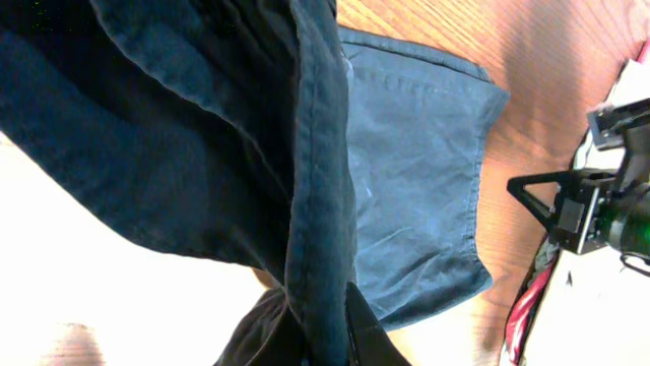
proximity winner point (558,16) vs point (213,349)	Point (213,349)
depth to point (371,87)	322 millimetres
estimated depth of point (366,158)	336 millimetres
